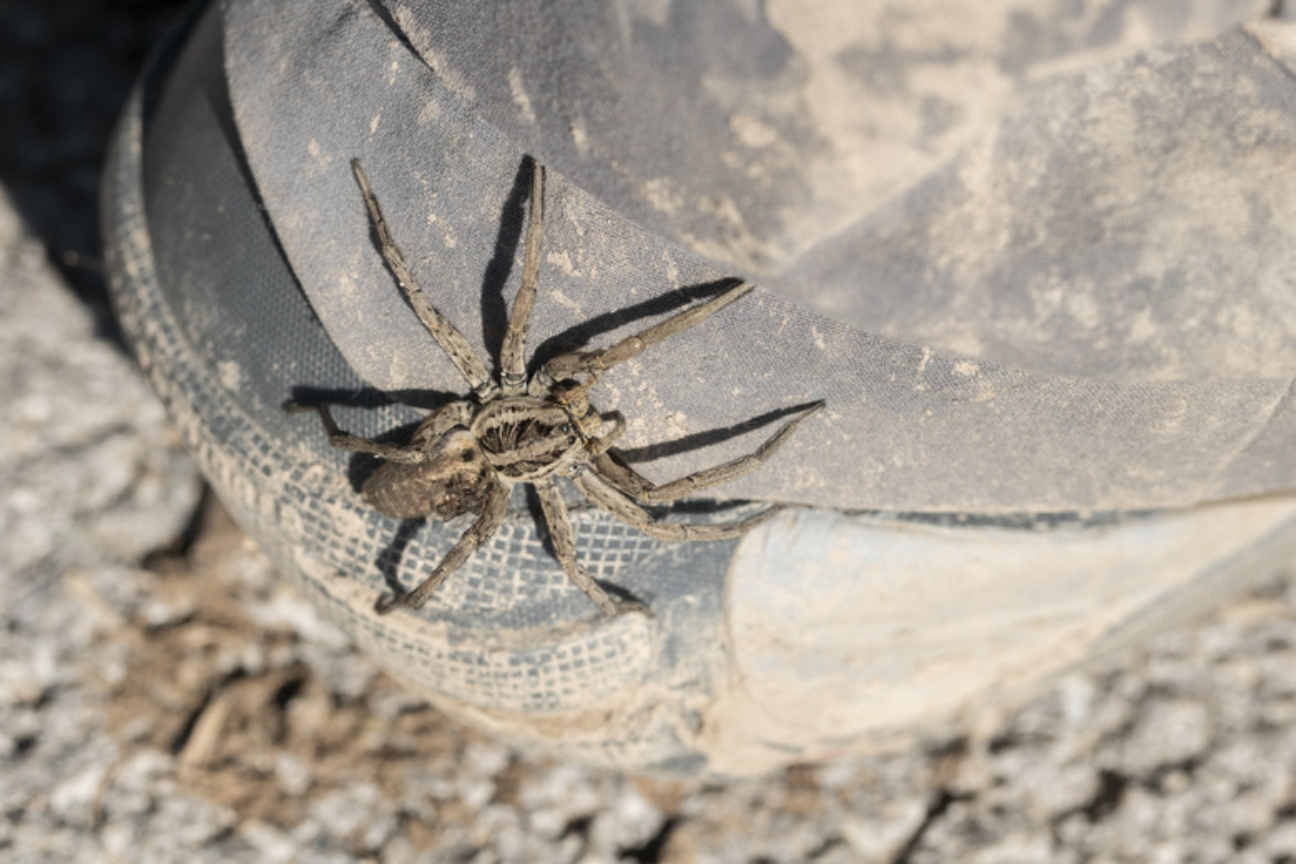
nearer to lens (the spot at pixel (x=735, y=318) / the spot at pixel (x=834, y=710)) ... the spot at pixel (x=735, y=318)
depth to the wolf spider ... 19.3 centimetres
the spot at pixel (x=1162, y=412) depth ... 16.9 centimetres
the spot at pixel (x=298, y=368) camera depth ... 18.8 centimetres
